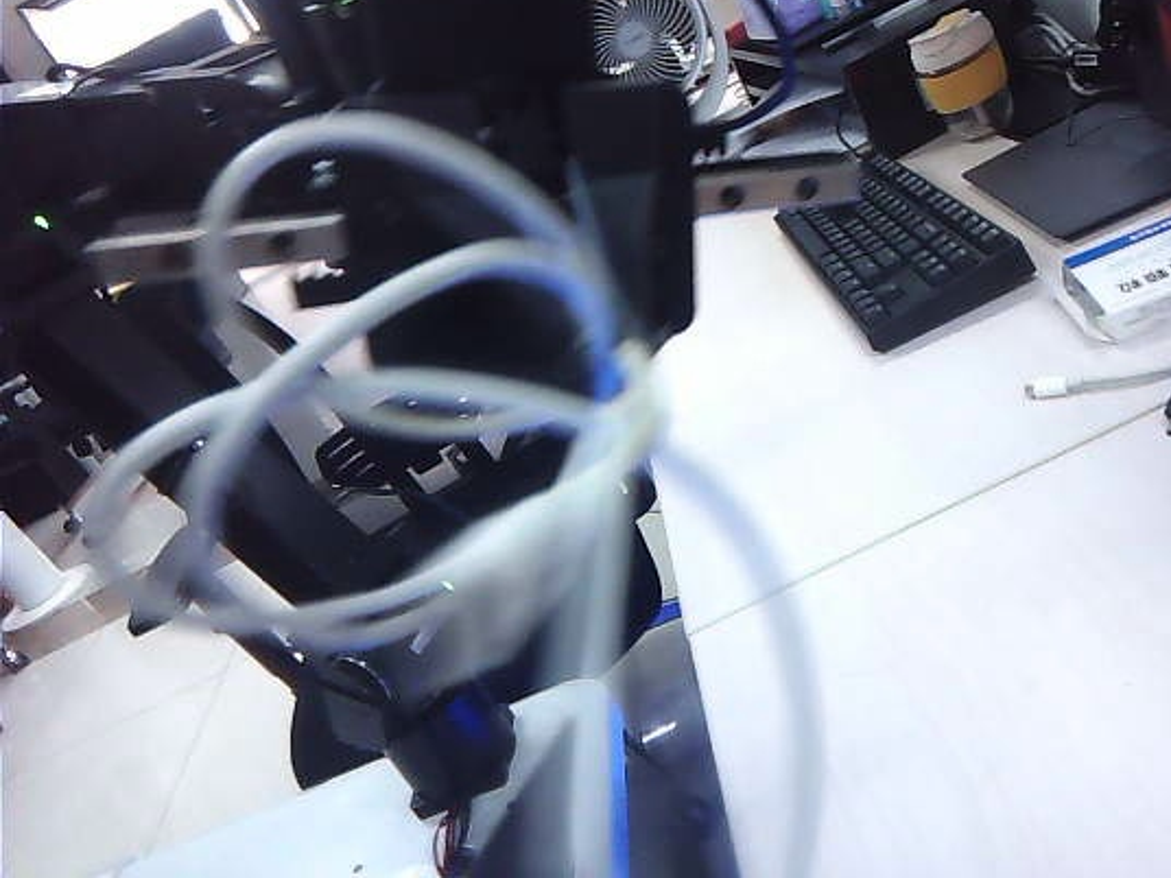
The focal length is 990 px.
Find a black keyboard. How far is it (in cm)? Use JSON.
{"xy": [909, 260], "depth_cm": 82.3}
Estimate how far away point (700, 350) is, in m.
0.93
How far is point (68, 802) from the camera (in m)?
2.29
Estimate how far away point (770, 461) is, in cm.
71.0
